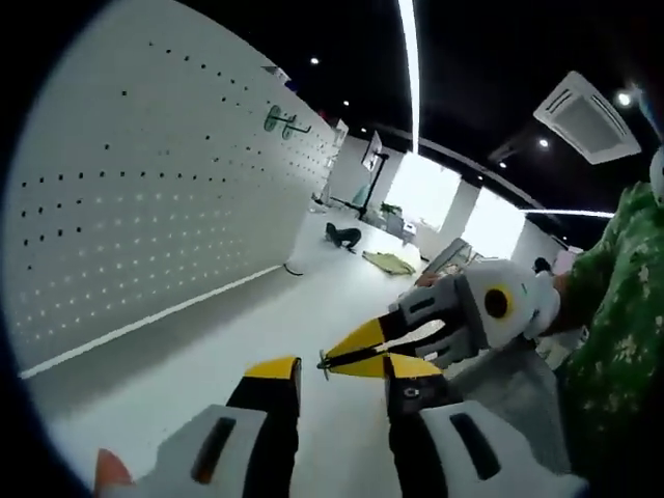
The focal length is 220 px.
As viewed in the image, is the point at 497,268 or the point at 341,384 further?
the point at 341,384

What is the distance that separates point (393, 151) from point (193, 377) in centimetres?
602.9

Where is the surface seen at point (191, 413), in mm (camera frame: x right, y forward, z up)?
(-157, 146, -169)

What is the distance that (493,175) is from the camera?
13.036ft

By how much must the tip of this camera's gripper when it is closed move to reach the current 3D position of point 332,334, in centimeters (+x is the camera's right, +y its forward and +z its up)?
(-0.9, 26.4, -9.7)

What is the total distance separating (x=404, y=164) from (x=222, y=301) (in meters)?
5.761

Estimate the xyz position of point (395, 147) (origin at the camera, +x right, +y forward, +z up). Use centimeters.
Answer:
(150.8, 519.2, 283.9)

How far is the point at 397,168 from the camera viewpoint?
17.267ft

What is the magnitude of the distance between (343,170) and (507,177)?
4.179 meters

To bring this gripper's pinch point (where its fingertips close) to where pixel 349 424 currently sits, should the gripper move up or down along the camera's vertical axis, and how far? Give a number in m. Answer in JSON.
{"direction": "down", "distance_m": 0.164}

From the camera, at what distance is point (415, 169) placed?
513.0 centimetres

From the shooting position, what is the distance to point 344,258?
0.828 m

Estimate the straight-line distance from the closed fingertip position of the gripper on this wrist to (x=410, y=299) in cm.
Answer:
8.0

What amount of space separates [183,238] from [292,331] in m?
0.231

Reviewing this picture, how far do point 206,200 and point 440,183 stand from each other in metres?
5.779

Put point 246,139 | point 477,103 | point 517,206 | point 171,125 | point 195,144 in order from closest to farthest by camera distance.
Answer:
point 171,125, point 195,144, point 246,139, point 477,103, point 517,206

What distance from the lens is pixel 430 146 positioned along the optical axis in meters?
4.424

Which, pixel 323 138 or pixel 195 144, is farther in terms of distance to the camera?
pixel 323 138

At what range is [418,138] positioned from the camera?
4.321 metres

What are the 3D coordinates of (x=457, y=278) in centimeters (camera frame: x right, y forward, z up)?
(10.6, 17.6, -2.1)

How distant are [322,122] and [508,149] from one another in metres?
4.091

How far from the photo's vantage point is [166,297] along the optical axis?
24.2 cm

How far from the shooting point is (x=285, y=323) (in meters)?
0.368

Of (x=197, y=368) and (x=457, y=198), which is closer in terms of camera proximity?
(x=197, y=368)

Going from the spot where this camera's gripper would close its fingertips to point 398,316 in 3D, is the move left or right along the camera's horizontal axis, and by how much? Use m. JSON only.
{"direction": "right", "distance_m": 0.051}

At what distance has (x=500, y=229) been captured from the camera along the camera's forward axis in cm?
465.9

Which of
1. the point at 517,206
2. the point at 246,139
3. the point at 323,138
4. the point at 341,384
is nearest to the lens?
the point at 246,139
